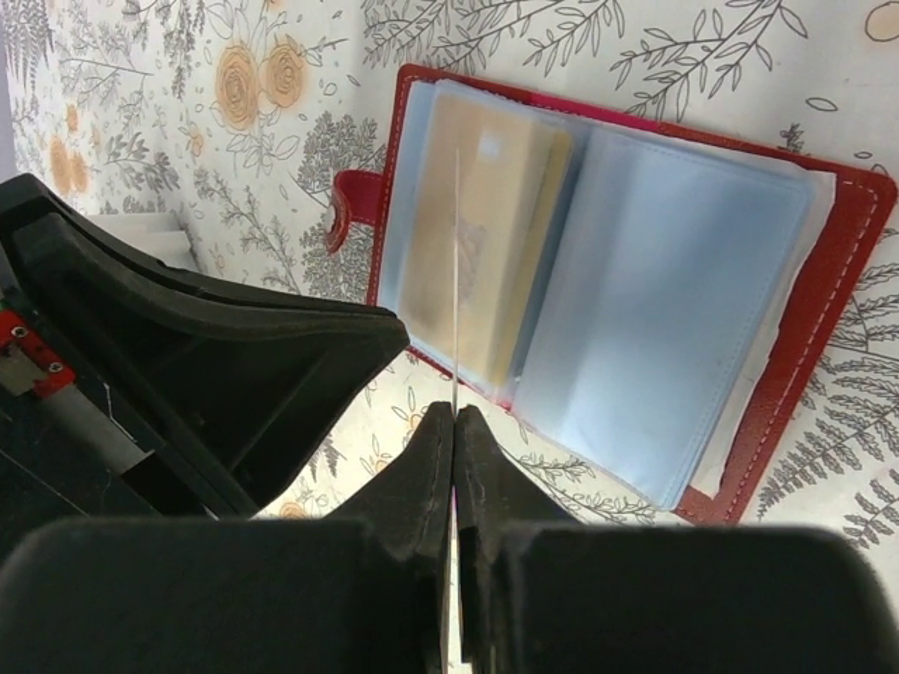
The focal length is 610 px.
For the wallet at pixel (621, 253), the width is 100 millimeters.
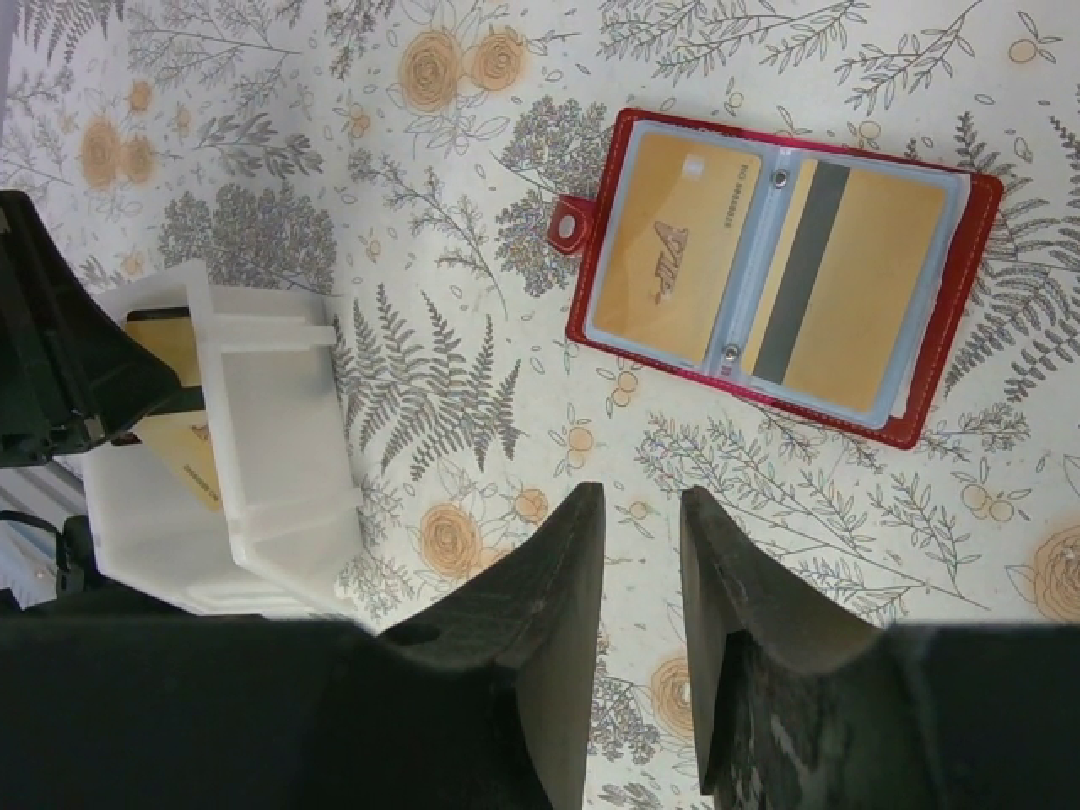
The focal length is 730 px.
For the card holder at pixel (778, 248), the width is 101 millimeters.
